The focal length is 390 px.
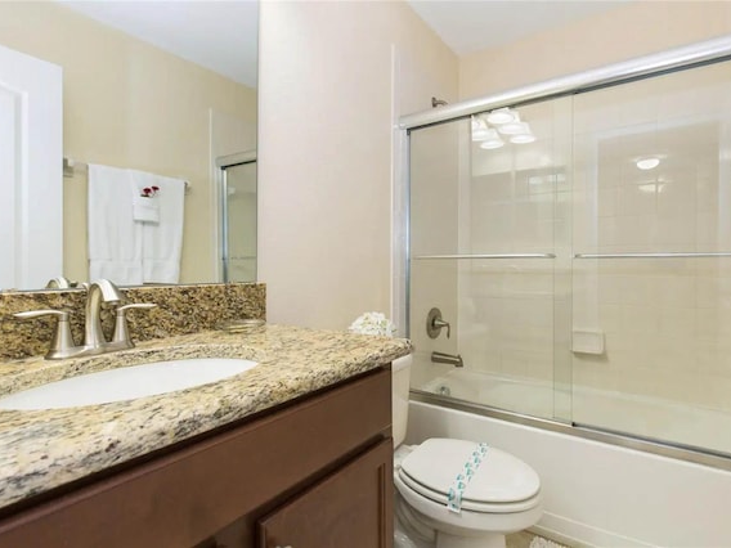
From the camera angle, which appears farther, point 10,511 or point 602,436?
point 602,436

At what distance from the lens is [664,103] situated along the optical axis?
1.85 meters

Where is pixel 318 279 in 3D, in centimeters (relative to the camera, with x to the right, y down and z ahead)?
(-17, 2, 144)

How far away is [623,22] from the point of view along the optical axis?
78.0 inches

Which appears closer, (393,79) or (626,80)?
(626,80)

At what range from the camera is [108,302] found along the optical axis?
0.83 meters

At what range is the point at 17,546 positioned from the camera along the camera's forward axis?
1.14 feet

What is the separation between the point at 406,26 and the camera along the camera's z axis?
1.96 m

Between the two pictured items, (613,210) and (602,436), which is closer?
(602,436)

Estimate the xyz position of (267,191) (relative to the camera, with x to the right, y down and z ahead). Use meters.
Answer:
(-0.32, -0.27, 1.29)

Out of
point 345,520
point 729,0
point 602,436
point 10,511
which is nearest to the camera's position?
point 10,511

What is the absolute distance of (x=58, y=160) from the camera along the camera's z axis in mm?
832

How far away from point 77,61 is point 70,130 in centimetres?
16

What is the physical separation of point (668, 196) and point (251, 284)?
1.99 meters

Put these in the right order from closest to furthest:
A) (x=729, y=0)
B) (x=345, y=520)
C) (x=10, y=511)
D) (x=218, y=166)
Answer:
(x=10, y=511), (x=345, y=520), (x=218, y=166), (x=729, y=0)

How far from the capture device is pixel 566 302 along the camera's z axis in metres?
2.00

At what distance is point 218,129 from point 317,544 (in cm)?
106

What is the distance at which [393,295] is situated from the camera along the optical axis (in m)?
1.90

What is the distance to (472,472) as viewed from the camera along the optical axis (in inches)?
46.2

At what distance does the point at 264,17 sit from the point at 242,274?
2.69ft

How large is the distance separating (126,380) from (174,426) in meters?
0.40

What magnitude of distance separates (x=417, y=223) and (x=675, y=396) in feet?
4.88

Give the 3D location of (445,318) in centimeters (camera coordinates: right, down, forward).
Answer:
(45, 25, 219)
